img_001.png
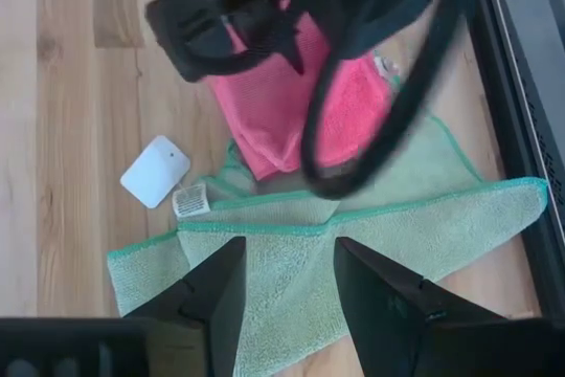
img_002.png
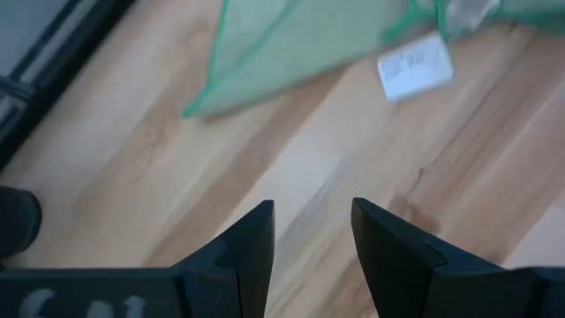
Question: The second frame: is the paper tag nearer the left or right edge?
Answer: right

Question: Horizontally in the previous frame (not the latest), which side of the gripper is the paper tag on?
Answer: left

